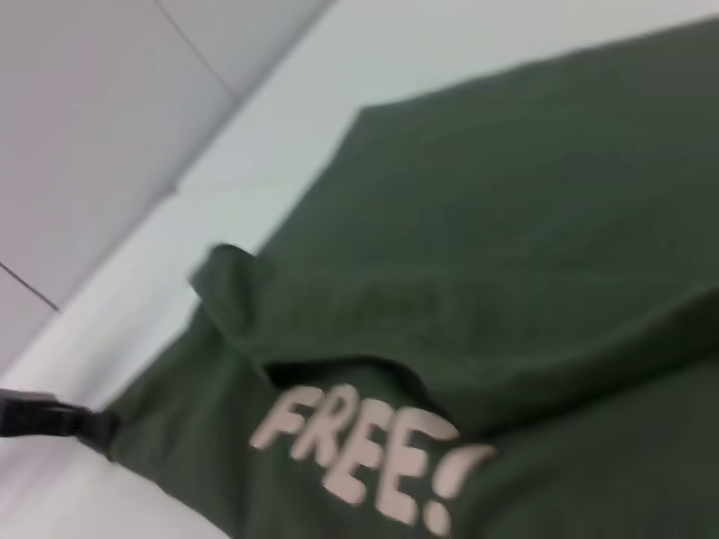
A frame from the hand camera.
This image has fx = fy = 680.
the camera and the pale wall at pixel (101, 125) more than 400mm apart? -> Yes.
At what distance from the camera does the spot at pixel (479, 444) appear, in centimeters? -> 31cm.
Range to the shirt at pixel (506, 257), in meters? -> 0.40m.
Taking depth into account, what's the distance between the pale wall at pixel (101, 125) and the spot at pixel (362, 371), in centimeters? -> 64cm.
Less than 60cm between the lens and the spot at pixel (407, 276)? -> Yes.
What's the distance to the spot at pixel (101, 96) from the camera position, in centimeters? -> 88cm.
